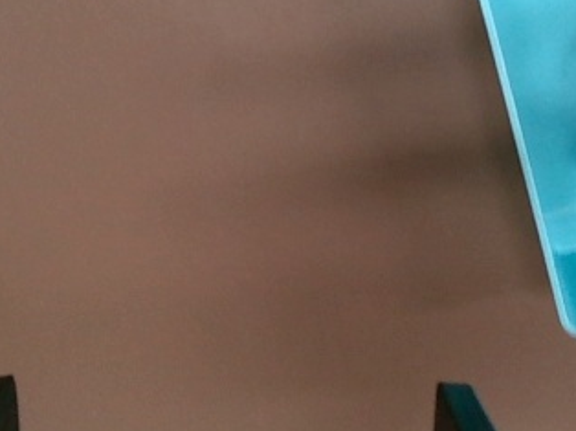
What's the camera's distance to the point at (371, 140)?
a. 26.0 centimeters
b. 53.4 centimeters
c. 109.4 centimeters
b
Give the depth of the point at (52, 125) relative to the camera.
a. 122.3 centimeters
b. 57.0 centimeters
b
How far does the camera sit from the point at (554, 198)?
a. 52.9 centimeters
b. 83.3 centimeters
a
Is the point at (509, 24) nearer to the point the photo was taken from than the point at (422, 325)?
a. No
b. Yes
b
depth of the point at (8, 387)
a. 1.5 centimeters
b. 7.0 centimeters
c. 3.2 centimeters
d. 15.5 centimeters
d
Give me the range from the camera to the point at (182, 154).
a. 56.1 centimeters
b. 99.1 centimeters
a
Measure the straight-line distance from the point at (509, 24) to the point at (182, 154).
a. 8.3 centimeters
b. 26.4 centimeters
c. 47.1 centimeters
d. 14.8 centimeters
b
